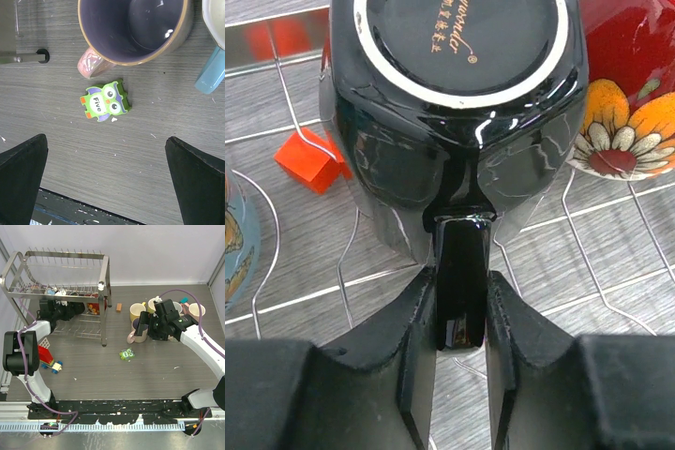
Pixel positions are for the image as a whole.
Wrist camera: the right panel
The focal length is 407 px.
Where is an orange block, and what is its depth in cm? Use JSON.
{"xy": [312, 159], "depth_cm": 21.7}
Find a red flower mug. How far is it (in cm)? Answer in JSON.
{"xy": [669, 84], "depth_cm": 14.9}
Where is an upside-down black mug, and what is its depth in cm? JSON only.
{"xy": [458, 94], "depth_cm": 9.8}
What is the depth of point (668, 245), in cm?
25.5
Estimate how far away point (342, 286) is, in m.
0.224
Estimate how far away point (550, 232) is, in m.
0.249
